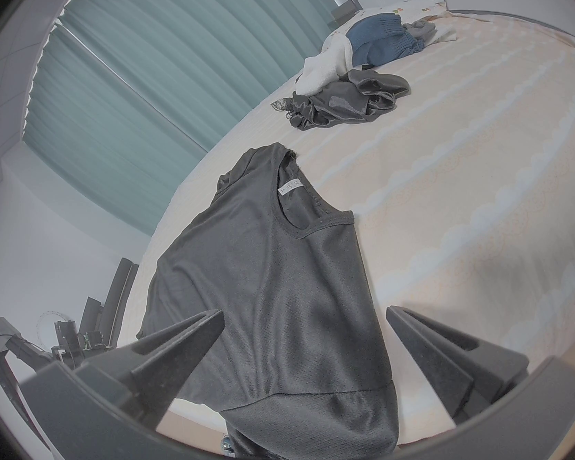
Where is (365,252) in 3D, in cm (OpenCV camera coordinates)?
(6.3, 1.8, 13.8)

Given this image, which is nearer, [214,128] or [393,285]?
[393,285]

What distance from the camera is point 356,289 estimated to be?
11.9cm

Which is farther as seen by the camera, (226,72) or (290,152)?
(226,72)

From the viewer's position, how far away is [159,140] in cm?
137.5

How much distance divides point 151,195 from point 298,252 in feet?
7.697

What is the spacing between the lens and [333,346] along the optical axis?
0.108 meters

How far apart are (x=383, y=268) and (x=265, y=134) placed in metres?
0.504

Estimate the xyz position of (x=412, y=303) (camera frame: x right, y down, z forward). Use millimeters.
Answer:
(80, 49, 96)

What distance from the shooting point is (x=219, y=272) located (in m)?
0.260

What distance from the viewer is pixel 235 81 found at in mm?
1132

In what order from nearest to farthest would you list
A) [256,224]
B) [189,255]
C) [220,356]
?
[220,356], [256,224], [189,255]

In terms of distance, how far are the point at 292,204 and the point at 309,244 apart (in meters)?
0.068

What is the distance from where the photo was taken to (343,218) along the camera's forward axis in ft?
0.516

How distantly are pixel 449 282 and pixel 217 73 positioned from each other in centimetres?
171.4

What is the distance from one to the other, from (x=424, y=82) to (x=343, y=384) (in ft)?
1.280

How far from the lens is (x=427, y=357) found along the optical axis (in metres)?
0.050

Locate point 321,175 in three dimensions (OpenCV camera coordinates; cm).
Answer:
(4.4, -7.1, 22.5)

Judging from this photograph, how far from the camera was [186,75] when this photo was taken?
3.352 feet

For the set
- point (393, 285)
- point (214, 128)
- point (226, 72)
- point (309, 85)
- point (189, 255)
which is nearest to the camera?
point (393, 285)

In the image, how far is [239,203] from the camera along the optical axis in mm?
326

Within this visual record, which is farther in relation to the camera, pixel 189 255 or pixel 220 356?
pixel 189 255

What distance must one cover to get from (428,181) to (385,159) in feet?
0.192
